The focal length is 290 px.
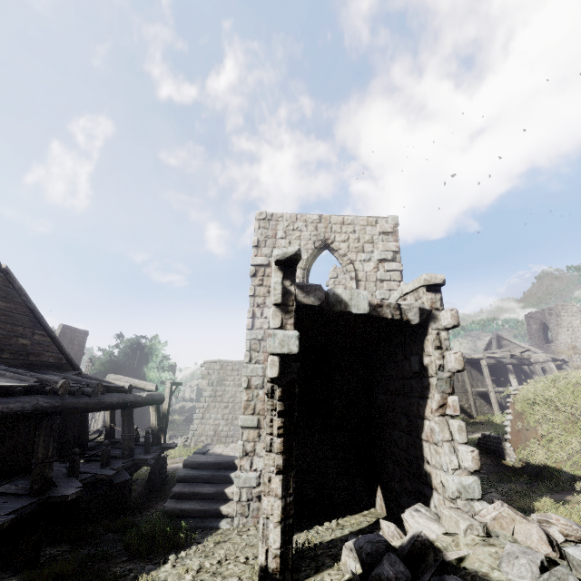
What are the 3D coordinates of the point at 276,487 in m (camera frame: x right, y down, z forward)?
(-0.24, 3.30, 4.88)

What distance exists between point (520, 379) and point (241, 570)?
29.7 meters

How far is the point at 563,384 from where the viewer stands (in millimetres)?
11070

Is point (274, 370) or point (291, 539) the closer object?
point (274, 370)

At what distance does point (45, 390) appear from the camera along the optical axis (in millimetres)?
7633

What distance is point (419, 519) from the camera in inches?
178

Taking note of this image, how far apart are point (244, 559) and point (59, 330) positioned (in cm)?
2832

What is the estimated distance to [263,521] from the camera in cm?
484

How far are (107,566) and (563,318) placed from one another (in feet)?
143

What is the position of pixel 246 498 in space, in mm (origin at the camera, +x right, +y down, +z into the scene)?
(-1369, 6477, 9031)

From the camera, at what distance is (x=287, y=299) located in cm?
501

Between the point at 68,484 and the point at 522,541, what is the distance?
9920mm

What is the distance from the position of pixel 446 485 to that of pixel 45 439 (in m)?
9.27

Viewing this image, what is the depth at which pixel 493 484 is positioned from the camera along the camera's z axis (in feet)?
32.6

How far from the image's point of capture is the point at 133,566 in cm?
618

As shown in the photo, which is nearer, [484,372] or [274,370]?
[274,370]

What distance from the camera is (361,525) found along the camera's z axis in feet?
24.1

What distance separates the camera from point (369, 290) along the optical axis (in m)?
11.3

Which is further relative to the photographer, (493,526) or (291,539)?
(291,539)

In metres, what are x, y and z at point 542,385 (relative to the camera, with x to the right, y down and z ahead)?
(10.46, 3.94, 12.06)

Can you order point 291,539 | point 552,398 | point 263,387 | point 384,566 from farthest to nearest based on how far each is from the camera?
point 552,398 → point 263,387 → point 291,539 → point 384,566

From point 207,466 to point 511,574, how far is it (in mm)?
10369

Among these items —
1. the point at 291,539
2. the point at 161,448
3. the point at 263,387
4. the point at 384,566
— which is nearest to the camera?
the point at 384,566
